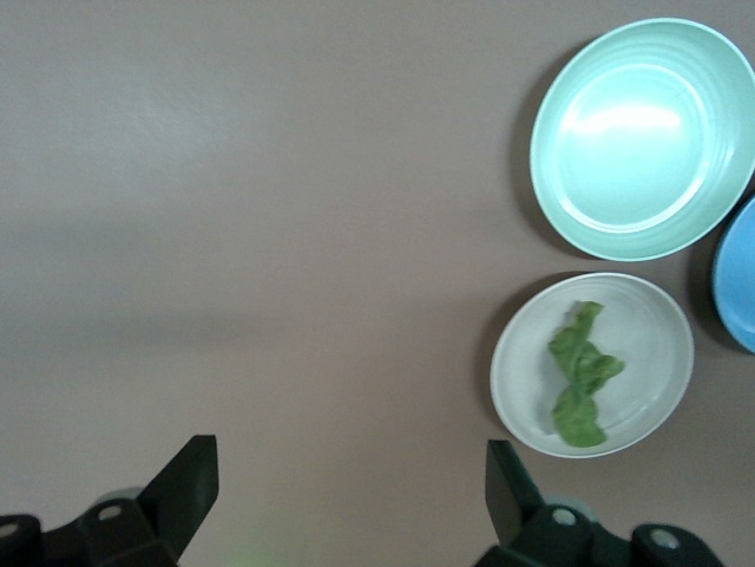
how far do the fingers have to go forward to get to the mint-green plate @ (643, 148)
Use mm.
Something like 256 mm.
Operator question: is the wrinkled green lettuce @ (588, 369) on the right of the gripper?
Yes.
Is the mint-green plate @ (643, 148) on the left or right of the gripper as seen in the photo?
Right, judging by the image.
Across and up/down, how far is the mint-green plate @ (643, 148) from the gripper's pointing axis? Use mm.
The gripper should go 244 mm right and 165 mm up.
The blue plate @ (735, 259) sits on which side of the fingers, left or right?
That's right.
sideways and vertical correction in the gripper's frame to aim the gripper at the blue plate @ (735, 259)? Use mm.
In gripper coordinates, pointing the fingers straight at the blue plate @ (735, 259) calls for a shift of 346 mm right and 66 mm up.
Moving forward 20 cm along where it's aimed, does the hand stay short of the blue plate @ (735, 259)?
Yes.
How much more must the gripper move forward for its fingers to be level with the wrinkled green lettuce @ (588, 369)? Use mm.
Roughly 273 mm ahead of the tips.
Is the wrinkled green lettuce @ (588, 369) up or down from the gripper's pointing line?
Move down.
